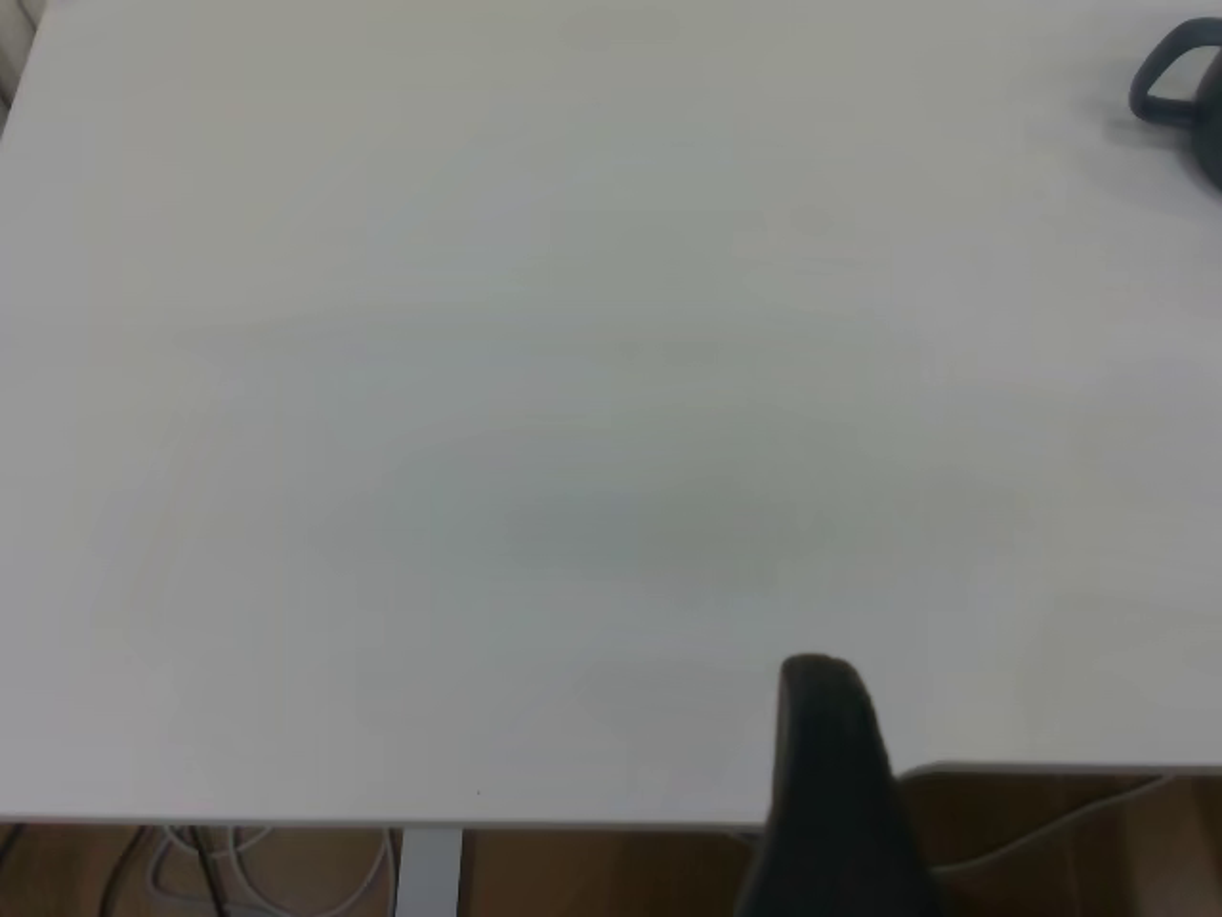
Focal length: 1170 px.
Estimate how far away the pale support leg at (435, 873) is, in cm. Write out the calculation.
Actual span ≈ 6.2 cm
Opposite edges: (400, 871), (459, 875)
Span in pixels = √((459 − 400)² + (875 − 871)²) = 59 px
Depth = focal length × actual span / span in pixels = 1170 × 6.2 / 59 = 122.9 cm
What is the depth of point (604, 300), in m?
0.55
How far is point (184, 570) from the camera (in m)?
0.49
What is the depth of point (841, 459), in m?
0.51
